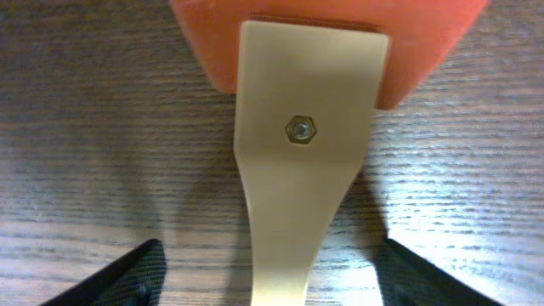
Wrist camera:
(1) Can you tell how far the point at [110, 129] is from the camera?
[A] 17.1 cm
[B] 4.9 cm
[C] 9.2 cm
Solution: [C]
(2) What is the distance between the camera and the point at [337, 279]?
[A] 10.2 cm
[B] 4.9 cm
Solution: [A]
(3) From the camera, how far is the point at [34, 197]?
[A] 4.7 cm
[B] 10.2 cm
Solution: [B]
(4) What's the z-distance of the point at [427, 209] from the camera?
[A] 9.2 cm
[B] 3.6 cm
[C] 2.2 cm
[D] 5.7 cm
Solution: [A]
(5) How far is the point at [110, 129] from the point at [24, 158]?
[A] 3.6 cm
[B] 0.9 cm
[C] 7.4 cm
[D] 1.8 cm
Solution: [A]
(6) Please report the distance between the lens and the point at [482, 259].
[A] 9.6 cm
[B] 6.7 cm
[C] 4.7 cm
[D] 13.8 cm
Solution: [A]
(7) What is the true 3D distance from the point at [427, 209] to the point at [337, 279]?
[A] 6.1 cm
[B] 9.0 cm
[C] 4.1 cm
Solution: [C]
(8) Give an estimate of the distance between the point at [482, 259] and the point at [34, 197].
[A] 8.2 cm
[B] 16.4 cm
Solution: [B]
